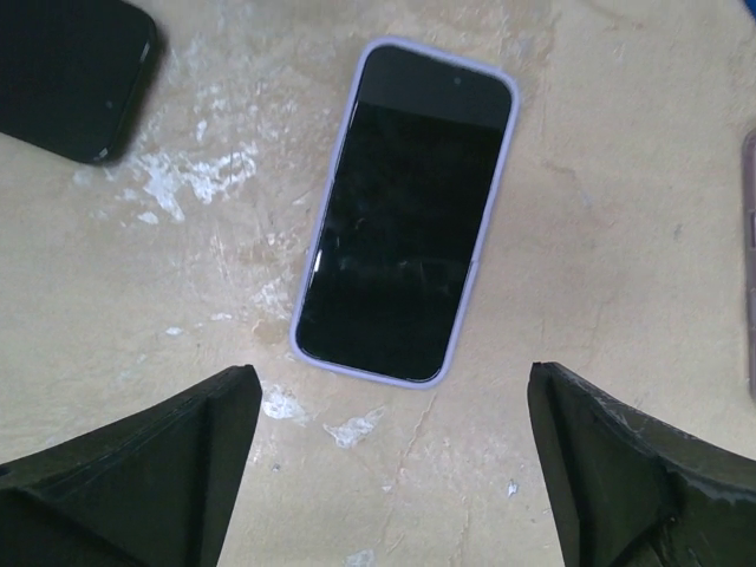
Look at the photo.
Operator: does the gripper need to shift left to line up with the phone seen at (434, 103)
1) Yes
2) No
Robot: 2
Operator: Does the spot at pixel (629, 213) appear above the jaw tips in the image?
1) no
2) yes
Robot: 2
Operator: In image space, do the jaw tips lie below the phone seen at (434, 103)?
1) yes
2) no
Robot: 1
